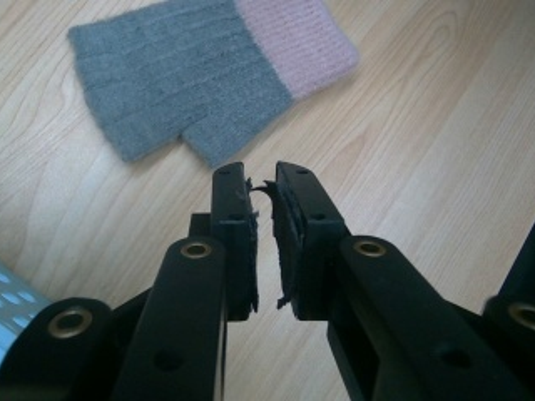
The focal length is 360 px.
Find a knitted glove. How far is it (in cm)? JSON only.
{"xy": [194, 67], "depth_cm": 22.1}
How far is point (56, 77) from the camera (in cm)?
21.3
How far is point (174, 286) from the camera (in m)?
0.07
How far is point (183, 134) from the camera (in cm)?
21.1
